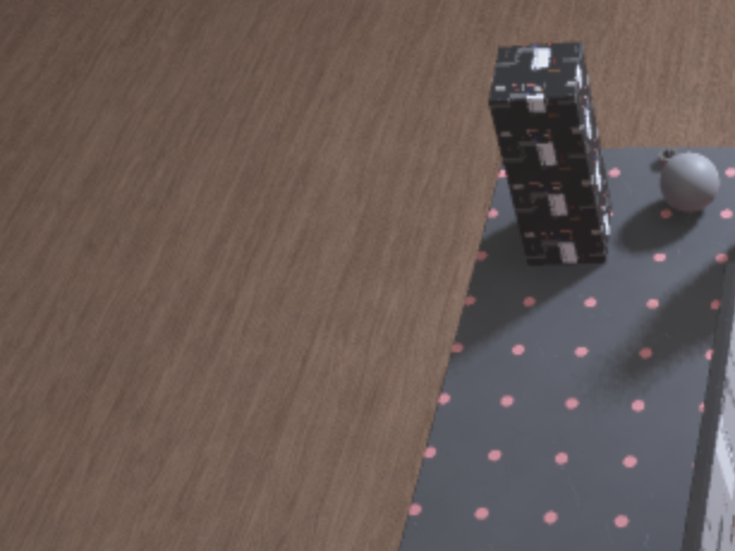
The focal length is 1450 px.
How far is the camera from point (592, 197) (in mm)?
1145

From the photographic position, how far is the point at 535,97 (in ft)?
3.550

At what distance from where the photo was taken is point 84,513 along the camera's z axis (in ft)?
7.318

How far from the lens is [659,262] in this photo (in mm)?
1184

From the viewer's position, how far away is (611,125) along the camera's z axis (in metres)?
2.536

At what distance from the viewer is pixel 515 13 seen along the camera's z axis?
2832 millimetres

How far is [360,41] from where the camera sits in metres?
2.888

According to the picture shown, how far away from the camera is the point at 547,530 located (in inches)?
40.81

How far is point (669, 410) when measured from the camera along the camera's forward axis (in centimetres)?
108.0
